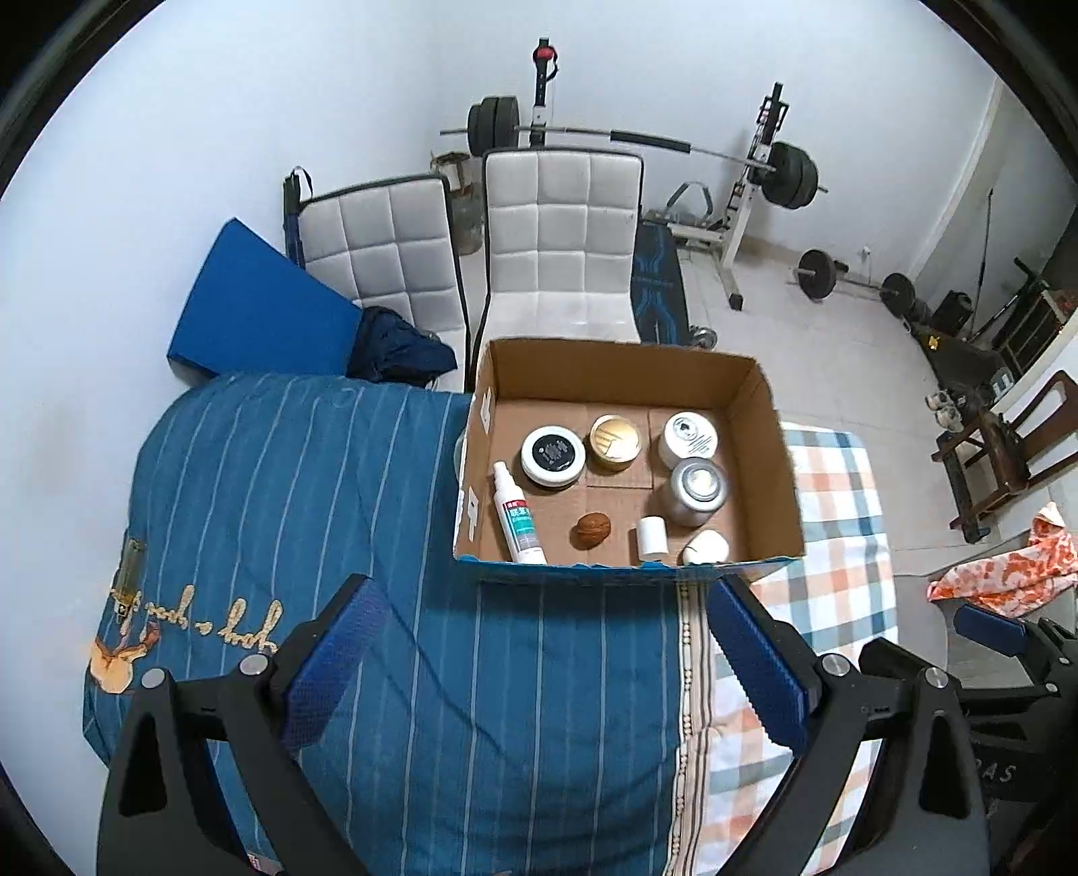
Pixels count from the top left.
The gold-lidded jar is roughly 6 centimetres across.
The loaded barbell @ (787, 178) has a depth from the camera of 122 centimetres.
In the depth comparison of the cardboard box and the blue bedspread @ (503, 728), the closer one is the blue bedspread.
